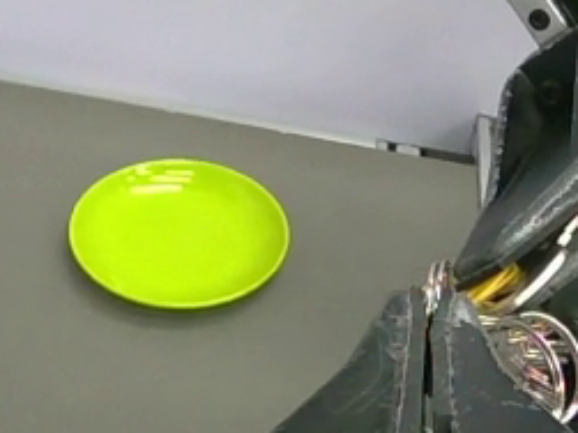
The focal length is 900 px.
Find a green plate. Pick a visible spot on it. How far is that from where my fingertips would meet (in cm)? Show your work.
Where the fingertips would meet: at (429, 315), depth ≈ 14.9 cm
Green plate: at (173, 233), depth ≈ 64.9 cm
Forward = object depth - fingertip depth = 64.9 - 14.9 = 50.0 cm
Right of the fingertips ≈ -18.1 cm
Down from the fingertips ≈ 0.6 cm
Distance = √(forward² + right² + down²) = √(50.0² + (-18.1)² + 0.6²) = 53.2 cm
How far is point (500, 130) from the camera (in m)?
0.220
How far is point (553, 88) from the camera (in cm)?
23.0
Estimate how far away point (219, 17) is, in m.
0.776
